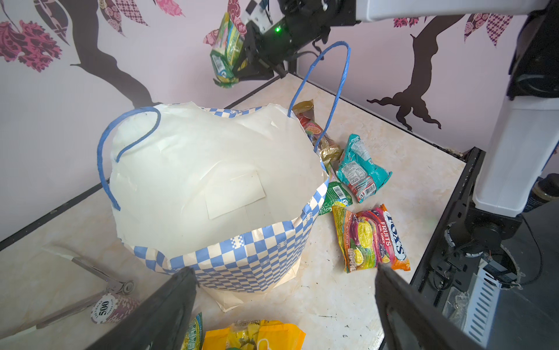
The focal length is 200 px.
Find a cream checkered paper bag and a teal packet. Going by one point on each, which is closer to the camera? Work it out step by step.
Cream checkered paper bag: at (216, 192), depth ≈ 43.2 cm
Teal packet: at (364, 176), depth ≈ 51.7 cm
Comparison: 43.2 < 51.7
Answer: cream checkered paper bag
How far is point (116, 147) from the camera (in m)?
0.258
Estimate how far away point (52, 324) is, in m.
0.369
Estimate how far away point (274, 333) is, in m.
0.296
